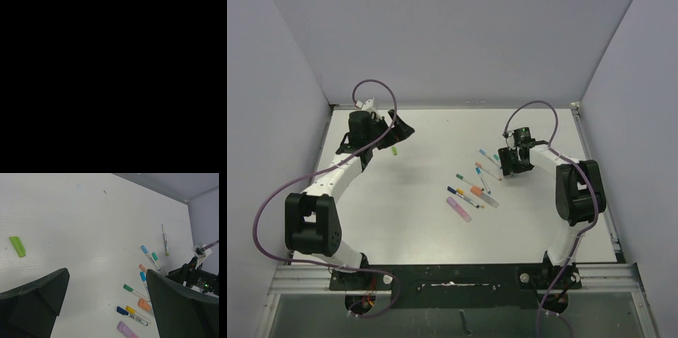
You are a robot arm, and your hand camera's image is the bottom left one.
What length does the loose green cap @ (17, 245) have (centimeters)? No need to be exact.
4 cm.

